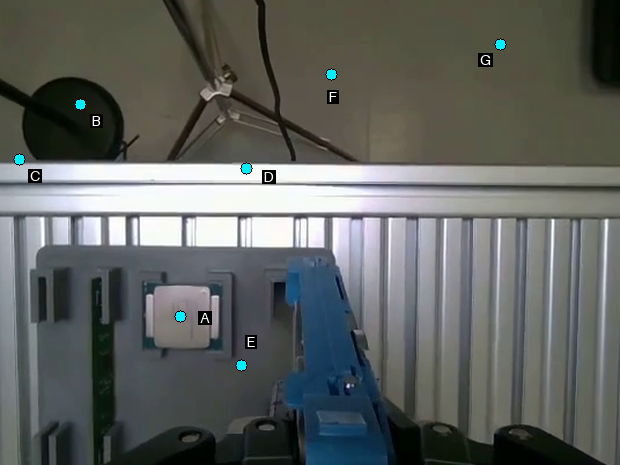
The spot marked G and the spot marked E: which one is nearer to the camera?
the spot marked E
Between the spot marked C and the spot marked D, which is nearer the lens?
the spot marked D
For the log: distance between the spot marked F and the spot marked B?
58.8 cm
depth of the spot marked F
114.0 cm
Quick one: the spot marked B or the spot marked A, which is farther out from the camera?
the spot marked B
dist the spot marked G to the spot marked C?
121.1 cm
